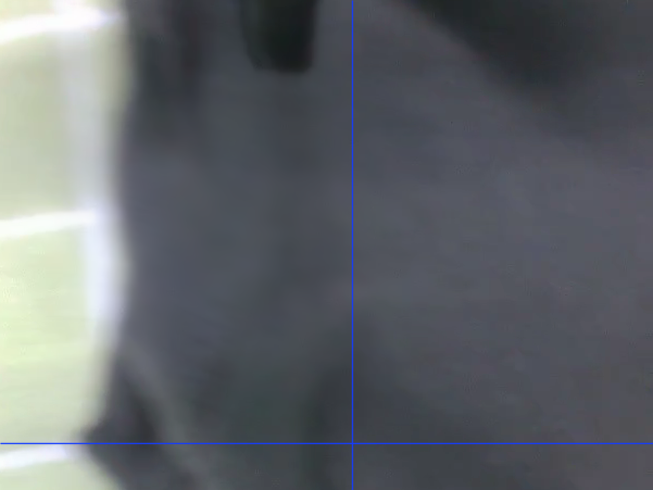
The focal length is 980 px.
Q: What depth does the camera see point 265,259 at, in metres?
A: 0.152
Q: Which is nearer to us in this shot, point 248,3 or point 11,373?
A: point 248,3
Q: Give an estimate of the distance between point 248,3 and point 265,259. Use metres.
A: 0.059
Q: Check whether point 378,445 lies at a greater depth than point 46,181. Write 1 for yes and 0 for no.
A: 0
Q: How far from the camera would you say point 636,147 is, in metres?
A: 0.151
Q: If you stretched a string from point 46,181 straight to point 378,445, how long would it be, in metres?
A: 0.072
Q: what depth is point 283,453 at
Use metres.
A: 0.144
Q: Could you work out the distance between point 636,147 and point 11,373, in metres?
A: 0.103
